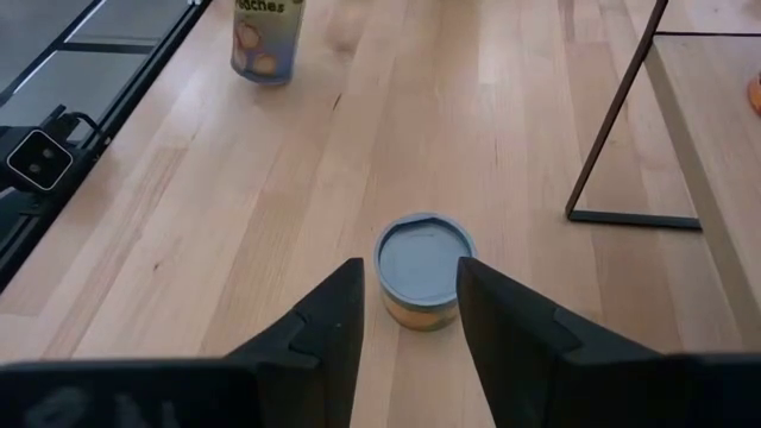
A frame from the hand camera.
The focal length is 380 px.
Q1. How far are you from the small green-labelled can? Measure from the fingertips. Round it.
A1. About 13 centimetres from the small green-labelled can.

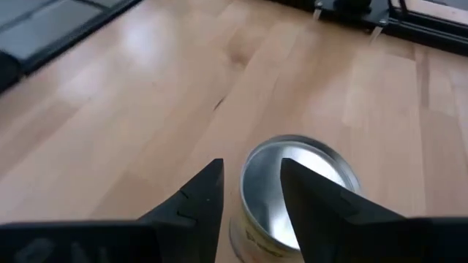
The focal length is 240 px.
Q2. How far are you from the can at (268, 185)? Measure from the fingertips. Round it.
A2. About 3 centimetres from the can at (268, 185).

